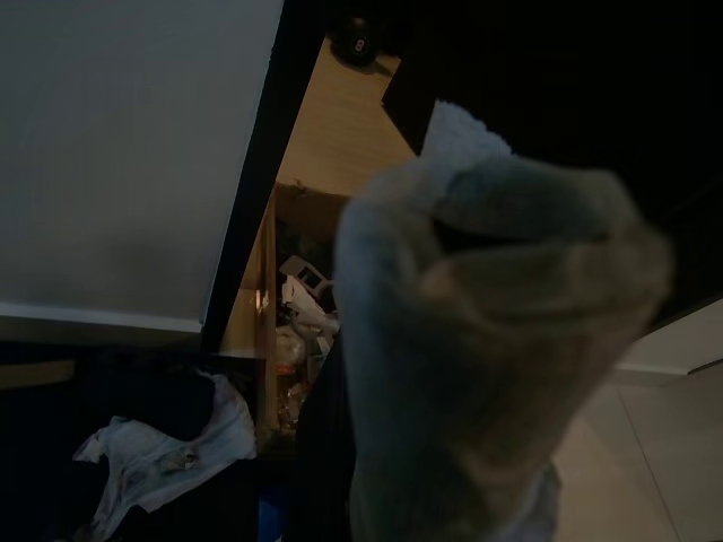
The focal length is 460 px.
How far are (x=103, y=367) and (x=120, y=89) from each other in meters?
0.478

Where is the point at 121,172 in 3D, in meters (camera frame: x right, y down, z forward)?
(-0.216, -0.087, 0.414)

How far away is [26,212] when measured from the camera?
450mm

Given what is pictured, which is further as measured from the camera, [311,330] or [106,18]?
[311,330]

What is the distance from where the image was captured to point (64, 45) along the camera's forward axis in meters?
0.308

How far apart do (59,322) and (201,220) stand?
30.6cm

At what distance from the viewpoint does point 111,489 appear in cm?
59.6

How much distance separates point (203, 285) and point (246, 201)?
20.4cm

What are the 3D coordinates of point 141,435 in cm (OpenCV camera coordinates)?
(-30.4, 23.1, 63.4)

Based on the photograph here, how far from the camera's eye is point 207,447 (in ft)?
2.172

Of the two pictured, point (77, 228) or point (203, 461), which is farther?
point (203, 461)

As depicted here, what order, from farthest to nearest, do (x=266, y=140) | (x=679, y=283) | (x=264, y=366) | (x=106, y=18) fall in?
1. (x=679, y=283)
2. (x=264, y=366)
3. (x=266, y=140)
4. (x=106, y=18)

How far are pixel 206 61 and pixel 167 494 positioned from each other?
0.563 meters

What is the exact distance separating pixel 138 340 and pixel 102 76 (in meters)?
0.466

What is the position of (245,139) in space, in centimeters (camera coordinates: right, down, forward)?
(-9.8, -11.0, 39.1)

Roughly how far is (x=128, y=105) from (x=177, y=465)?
1.639ft

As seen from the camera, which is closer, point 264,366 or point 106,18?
point 106,18

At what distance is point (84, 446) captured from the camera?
61.8 centimetres

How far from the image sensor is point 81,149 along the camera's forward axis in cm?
38.7

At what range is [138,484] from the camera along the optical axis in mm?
611

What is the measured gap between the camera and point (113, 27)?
29.9 cm

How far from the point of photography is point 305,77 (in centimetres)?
32.8

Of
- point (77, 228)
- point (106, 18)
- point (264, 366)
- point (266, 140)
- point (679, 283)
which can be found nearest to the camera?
point (106, 18)
